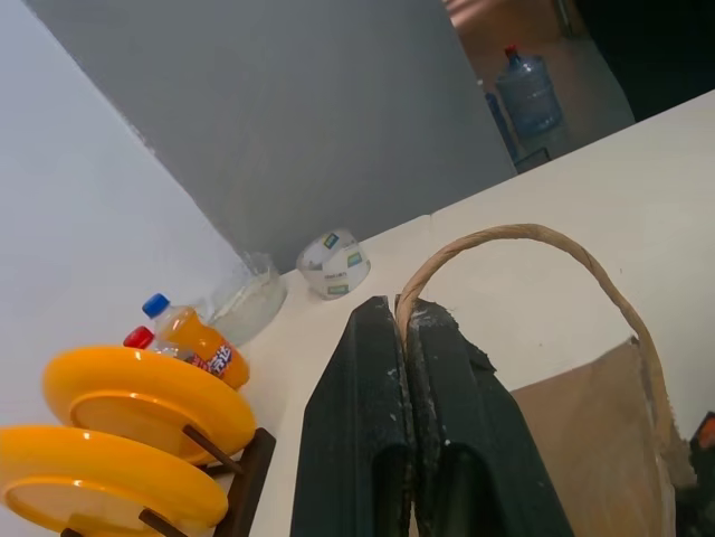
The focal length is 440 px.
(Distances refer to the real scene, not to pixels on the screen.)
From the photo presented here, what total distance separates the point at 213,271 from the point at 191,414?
0.468m

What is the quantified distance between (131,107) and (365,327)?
2.678ft

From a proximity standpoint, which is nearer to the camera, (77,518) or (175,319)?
(77,518)

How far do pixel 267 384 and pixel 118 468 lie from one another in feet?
0.814

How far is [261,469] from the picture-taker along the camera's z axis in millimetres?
418

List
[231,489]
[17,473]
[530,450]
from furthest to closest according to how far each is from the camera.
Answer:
1. [231,489]
2. [17,473]
3. [530,450]

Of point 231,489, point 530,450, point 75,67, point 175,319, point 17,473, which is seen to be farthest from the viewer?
point 75,67

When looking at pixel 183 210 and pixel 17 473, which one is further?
pixel 183 210

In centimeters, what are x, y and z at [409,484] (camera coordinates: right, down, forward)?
(0.7, 3.0, 6.1)

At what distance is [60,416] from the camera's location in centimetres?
38.8

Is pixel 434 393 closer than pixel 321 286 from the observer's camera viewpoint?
Yes

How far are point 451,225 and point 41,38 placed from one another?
26.70 inches

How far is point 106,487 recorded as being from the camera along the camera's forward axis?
298 millimetres

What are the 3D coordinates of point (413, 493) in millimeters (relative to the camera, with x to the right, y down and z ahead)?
(8, 32, 62)

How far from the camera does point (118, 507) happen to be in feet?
1.049

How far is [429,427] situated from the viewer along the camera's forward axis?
0.061 meters

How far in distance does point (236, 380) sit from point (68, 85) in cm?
53.6

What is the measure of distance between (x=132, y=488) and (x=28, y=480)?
7.0cm

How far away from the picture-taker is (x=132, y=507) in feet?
1.040

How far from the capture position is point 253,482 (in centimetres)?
40.2

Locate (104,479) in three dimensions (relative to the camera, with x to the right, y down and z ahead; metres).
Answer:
(-0.172, 0.142, 0.295)

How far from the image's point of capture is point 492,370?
0.229 ft

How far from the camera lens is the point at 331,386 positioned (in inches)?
2.70
